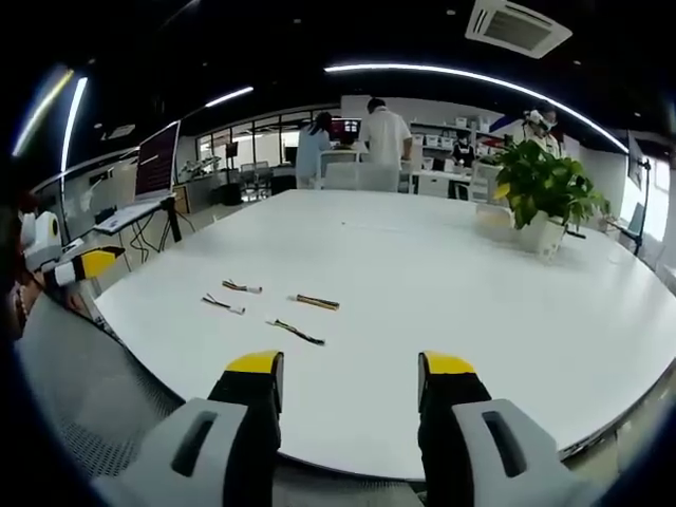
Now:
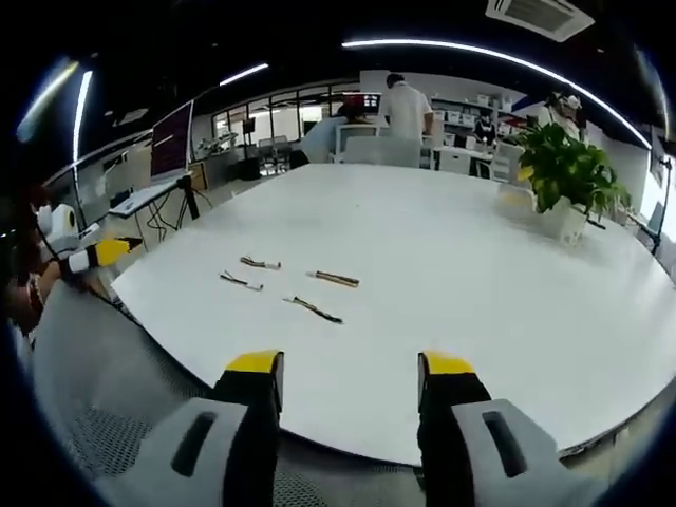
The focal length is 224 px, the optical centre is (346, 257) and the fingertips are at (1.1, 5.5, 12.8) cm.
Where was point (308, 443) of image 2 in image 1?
[300, 464]
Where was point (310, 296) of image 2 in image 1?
[291, 319]
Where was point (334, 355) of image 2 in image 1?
[318, 375]
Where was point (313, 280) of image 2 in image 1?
[294, 303]
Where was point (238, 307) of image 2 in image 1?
[220, 330]
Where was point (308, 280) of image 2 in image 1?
[289, 304]
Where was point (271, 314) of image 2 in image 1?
[254, 336]
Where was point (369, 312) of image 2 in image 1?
[351, 331]
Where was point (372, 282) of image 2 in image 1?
[352, 304]
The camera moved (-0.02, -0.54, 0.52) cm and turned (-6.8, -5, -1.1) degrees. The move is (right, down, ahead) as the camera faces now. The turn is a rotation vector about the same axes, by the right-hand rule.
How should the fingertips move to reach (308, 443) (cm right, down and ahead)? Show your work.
Same point in image 1: (300, 464)
Lens distortion: too large to triangulate
Depth ≈ 14.6 cm
Right of the camera ≈ -3.3 cm
Down from the camera ≈ 16.5 cm
Offset = (right, down, depth) - fingertips = (-3.3, 16.5, 14.6) - (1.1, 5.5, 12.8) = (-4.4, 11.0, 1.8) cm
Would the fingertips close on that exact spot? no
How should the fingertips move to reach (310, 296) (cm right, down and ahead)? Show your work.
Same point in image 1: (291, 319)
Lens distortion: small
With the camera's turn undone = (291, 319) rotated by (6.8, 5, 1.1) degrees = (312, 290)
Disparity in y = 290 - 296 = -6 px, too small to triangulate
Depth ≈ 30.3 cm
Right of the camera = (x - centre x) × depth / focal length = (310 - 346) × 30.3 / 224 = -4.9 cm
Down from the camera = (y - centre y) × depth / focal length = (296 - 257) × 30.3 / 224 = 5.3 cm
Offset = (right, down, depth) - fingertips = (-4.9, 5.3, 30.3) - (1.1, 5.5, 12.8) = (-6.0, -0.2, 17.5) cm
Would the fingertips close on that exact spot? no
